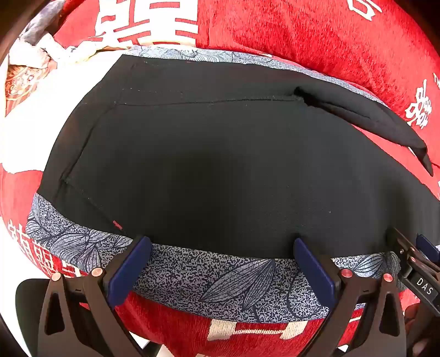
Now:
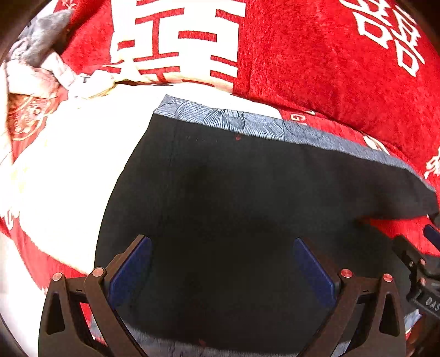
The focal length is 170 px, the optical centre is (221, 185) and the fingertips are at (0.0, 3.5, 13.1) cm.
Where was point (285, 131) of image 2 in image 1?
[233, 57]
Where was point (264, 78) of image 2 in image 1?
[221, 30]
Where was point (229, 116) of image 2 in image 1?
[184, 52]
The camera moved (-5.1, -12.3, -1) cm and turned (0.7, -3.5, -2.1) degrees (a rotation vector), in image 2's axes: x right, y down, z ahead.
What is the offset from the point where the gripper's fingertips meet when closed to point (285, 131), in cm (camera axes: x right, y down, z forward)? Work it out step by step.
Match in image 1: (233, 57)
Lens distortion: too large to triangulate
Depth ≈ 23.1 cm
Right of the camera ≈ 9.6 cm
Down from the camera ≈ -8.2 cm
From the fingertips = (right, down, depth) - fingertips = (9.6, -8.2, 23.1) - (0.0, 3.5, 13.1) = (9.6, -11.7, 10.0) cm
If I closed now, would that point be between the fingertips? no
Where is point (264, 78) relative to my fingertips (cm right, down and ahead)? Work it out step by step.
Match in image 1: (221, 30)
Lens distortion: too large to triangulate
Depth ≈ 24.5 cm
Right of the camera ≈ 7.5 cm
Down from the camera ≈ -18.8 cm
From the fingertips = (right, down, depth) - fingertips = (7.5, -18.8, 24.5) - (0.0, 3.5, 13.1) = (7.5, -22.3, 11.4) cm
If I closed now, would that point be between the fingertips? no
